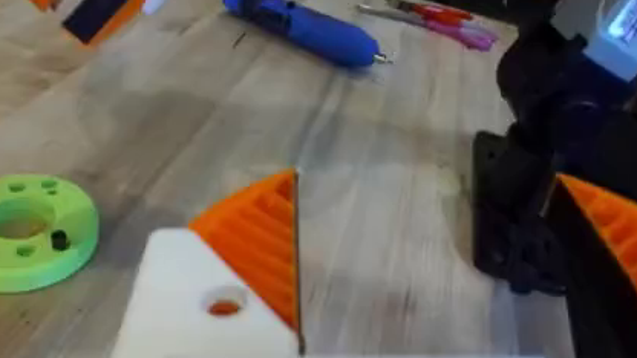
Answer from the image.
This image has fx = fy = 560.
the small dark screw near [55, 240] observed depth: 32 centimeters
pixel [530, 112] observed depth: 40 centimeters
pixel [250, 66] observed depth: 60 centimeters
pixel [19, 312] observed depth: 31 centimeters
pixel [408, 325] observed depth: 37 centimeters
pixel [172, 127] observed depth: 48 centimeters
